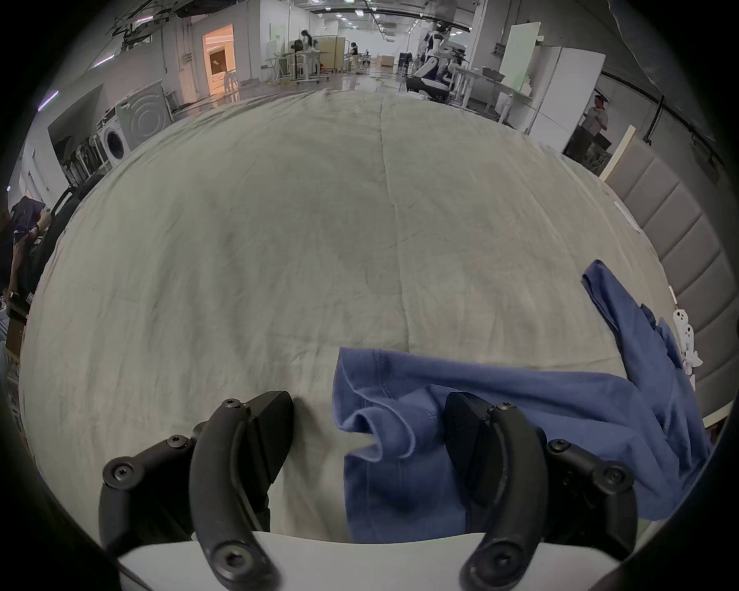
Measured in 3D, the distance from pixel <475, 260> to pixel <359, 489> is 16 cm.
A string stretched from pixel <243, 214> to pixel <423, 344> would measure 16 cm.
The front-to-back separation from pixel <359, 489> back to pixel <475, 260> is 6 cm.
Behind pixel <325, 319>, at a greater camera distance, sits pixel <510, 262>, by 4 cm.
The camera is separated from pixel <243, 214> by 15 cm.
In this photo, of pixel <423, 344> and pixel <456, 272>, the one closer to the camera is pixel <423, 344>.
